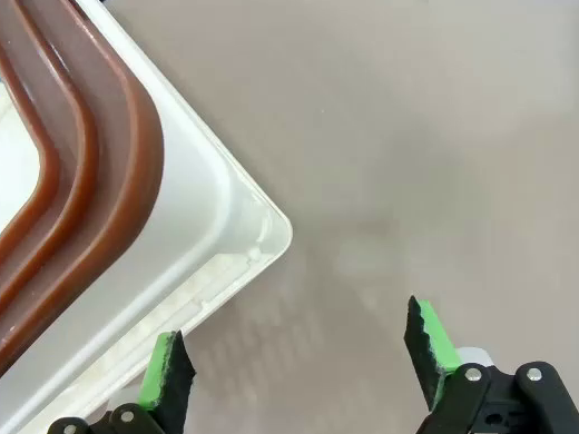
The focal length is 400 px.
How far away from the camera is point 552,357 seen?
0.722ft

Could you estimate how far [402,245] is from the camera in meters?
0.24

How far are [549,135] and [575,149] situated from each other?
0.02 metres

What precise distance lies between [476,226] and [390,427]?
0.14 metres

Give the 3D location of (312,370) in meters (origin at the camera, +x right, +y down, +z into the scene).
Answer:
(0.015, 0.094, 0.236)

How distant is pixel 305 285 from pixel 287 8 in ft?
0.63

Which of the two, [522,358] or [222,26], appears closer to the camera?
[522,358]

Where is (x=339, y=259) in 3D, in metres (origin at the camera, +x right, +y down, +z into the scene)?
(0.030, 0.026, 0.241)

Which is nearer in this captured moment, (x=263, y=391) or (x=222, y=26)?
(x=263, y=391)

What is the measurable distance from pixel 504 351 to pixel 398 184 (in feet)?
0.42

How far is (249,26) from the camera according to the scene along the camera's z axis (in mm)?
263

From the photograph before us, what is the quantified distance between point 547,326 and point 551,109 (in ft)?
0.49

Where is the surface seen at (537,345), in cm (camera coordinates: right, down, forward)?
(16.5, 8.3, 22.3)

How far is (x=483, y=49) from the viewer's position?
0.802ft

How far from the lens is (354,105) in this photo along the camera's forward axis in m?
0.25

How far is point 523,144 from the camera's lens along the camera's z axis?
236 mm

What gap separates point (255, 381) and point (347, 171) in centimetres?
14.3

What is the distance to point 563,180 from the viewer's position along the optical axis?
0.23 meters

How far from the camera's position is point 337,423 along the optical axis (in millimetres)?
231

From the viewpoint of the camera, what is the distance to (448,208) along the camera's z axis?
0.24m
